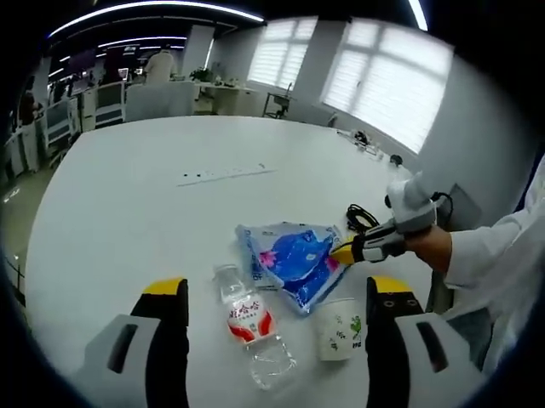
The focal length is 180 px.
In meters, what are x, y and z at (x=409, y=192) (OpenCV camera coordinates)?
(0.172, -0.013, 0.189)

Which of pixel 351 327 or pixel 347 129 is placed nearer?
pixel 351 327

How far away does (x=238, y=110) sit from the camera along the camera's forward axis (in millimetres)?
3019

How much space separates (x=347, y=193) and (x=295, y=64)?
132.95 inches

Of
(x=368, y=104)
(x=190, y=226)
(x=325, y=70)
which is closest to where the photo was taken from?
(x=190, y=226)

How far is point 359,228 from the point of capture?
1.327 feet

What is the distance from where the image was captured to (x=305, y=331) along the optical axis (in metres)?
0.201

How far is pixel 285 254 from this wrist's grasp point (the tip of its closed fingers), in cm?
15.3

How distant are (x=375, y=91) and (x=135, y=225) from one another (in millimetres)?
2766

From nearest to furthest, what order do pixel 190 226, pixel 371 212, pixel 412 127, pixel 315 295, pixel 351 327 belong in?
pixel 351 327
pixel 315 295
pixel 190 226
pixel 371 212
pixel 412 127

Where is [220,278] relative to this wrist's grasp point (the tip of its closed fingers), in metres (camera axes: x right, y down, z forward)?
(-0.068, 0.043, 0.075)

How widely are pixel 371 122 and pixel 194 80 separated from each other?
312.9 cm

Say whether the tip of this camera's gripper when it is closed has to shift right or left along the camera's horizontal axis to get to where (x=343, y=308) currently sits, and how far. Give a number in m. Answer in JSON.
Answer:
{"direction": "right", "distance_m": 0.083}

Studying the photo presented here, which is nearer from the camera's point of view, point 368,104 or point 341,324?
point 341,324

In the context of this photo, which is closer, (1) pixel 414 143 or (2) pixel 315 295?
(2) pixel 315 295

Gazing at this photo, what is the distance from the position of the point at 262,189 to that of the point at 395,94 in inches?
96.05

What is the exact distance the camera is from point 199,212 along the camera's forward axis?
322 millimetres

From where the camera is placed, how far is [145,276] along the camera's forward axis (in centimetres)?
19.0

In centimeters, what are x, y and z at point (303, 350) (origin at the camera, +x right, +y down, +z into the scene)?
(3.4, 19.7, 17.7)

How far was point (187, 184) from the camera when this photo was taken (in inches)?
14.60

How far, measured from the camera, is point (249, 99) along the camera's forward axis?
2.963 meters

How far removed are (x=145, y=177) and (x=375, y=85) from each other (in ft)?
8.940

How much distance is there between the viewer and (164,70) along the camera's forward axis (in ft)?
5.023

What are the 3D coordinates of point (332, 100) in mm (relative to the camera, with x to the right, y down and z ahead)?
(856, -1595, 2393)

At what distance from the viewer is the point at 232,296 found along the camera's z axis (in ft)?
0.581

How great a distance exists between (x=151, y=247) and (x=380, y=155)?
1.569 m

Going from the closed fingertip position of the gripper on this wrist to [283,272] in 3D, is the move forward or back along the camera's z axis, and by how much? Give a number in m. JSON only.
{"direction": "forward", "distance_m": 0.117}
